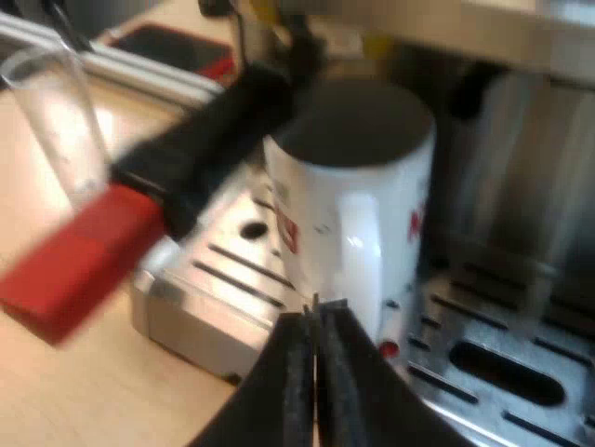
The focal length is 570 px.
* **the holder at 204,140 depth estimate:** 7.9 inches.
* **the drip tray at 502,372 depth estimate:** 11.5 inches.
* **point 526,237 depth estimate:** 13.0 inches.
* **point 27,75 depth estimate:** 16.0 inches.
